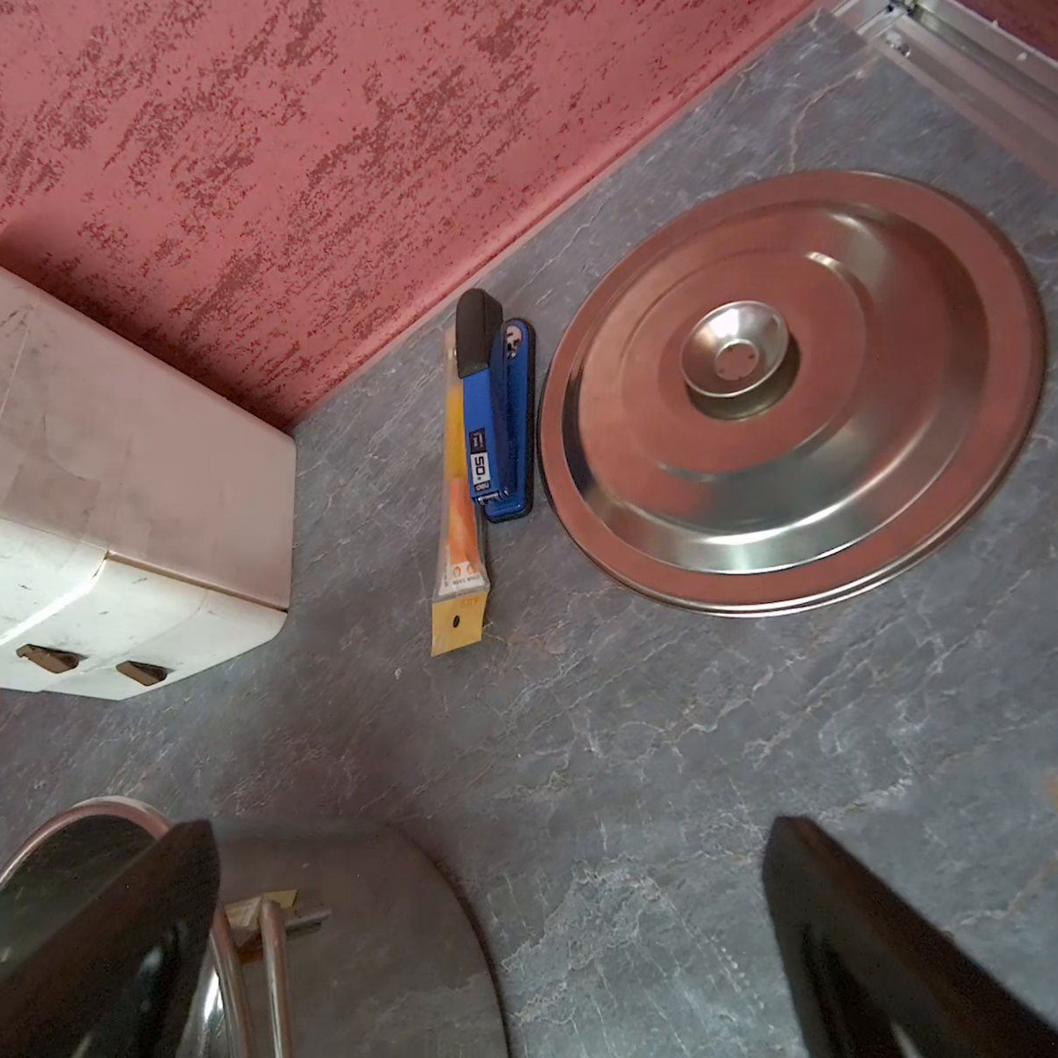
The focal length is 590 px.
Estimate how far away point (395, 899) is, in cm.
30.2
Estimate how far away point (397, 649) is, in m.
0.430
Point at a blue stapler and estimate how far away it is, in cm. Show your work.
Pixel: (495, 346)
Endpoints: (494, 299), (500, 520)
Size in the image = sqrt((500 - 494)^2 + (520 - 299)^2) = 221 px
Physical size: about 14.7 cm
Distance from the camera = focal length * physical size / size in the image = 590 * 14.7 / 221 = 39.2 cm
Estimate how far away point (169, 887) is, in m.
0.083
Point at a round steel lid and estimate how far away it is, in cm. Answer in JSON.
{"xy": [800, 365], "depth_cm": 31.8}
